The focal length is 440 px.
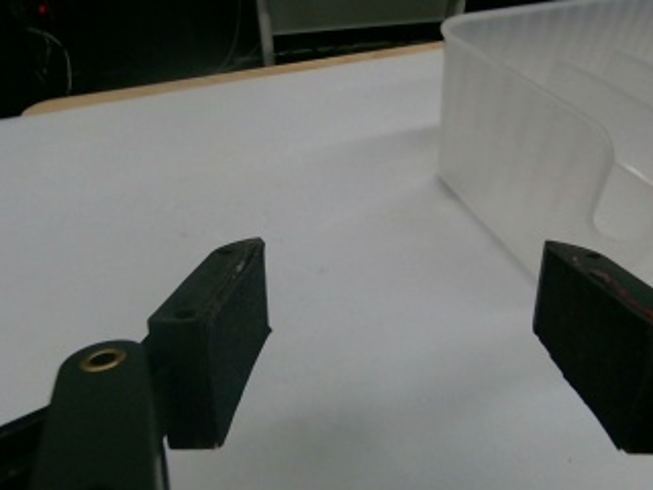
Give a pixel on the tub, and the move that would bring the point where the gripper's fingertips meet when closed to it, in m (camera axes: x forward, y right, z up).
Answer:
[529,154], offset (0.073, 0.070, 0.047)

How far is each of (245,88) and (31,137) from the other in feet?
0.521

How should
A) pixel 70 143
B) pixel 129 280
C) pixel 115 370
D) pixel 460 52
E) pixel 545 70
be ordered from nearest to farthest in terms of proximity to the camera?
pixel 115 370
pixel 460 52
pixel 129 280
pixel 545 70
pixel 70 143

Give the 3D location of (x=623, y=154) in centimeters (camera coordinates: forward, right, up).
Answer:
(23.0, 16.3, 5.0)

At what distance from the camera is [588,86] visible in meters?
0.244

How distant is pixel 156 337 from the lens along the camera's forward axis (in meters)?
0.070

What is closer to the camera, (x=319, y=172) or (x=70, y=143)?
(x=319, y=172)

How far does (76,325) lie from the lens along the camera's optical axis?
21.4 centimetres

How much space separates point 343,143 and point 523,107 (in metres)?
0.151

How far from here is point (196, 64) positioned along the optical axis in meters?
1.514

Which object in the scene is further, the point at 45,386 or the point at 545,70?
the point at 545,70

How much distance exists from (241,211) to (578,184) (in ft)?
0.587

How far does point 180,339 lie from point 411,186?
22.5cm

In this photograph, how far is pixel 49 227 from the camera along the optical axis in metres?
0.262

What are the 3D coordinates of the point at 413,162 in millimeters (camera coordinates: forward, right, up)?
(294, 59, 55)

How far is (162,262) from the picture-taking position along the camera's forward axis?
0.787ft

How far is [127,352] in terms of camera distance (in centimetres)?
6.8

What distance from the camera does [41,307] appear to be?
8.75 inches
